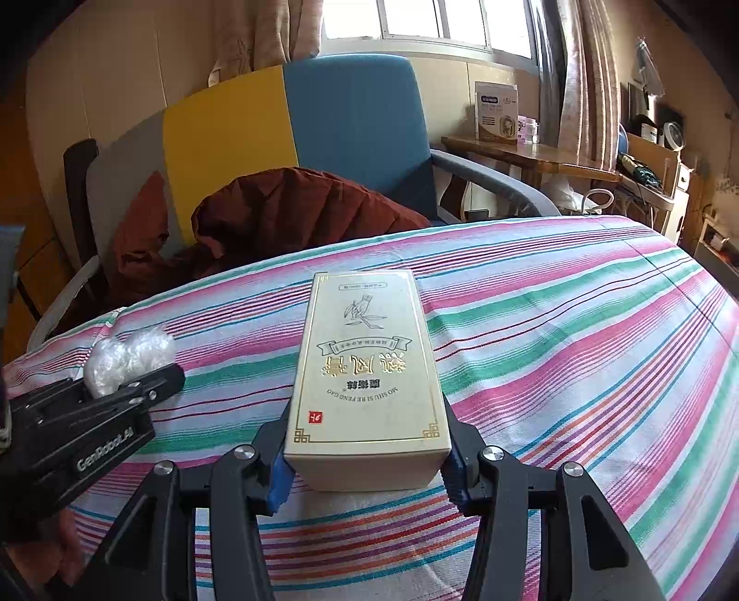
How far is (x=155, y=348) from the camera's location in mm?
140

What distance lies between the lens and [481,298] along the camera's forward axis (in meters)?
0.198

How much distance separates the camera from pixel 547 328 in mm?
167

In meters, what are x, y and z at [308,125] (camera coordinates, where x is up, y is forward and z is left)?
(0.519, 0.604, 0.156)

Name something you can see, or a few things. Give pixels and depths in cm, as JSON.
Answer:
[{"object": "brown jacket", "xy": [295, 213], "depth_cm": 38.4}, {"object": "chair", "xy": [350, 120], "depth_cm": 61.7}, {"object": "cream box", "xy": [366, 370], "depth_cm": 9.9}, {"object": "striped cloth", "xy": [577, 347], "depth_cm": 15.0}]

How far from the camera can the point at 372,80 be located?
574 millimetres

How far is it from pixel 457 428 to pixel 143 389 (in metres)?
0.155

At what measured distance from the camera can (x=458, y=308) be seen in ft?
0.630

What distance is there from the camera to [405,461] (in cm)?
8.0

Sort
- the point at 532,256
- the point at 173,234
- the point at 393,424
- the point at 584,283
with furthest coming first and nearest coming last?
1. the point at 173,234
2. the point at 532,256
3. the point at 584,283
4. the point at 393,424

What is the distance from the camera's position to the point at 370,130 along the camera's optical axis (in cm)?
63.8

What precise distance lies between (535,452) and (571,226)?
1.046 ft

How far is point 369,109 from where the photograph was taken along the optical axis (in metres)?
0.611

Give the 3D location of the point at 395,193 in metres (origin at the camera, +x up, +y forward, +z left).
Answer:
(0.365, 0.741, -0.079)

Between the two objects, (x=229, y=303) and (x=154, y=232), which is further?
(x=154, y=232)

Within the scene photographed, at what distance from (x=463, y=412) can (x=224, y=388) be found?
14.0 cm

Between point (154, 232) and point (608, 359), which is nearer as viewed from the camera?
point (608, 359)

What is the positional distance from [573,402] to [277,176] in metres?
0.433
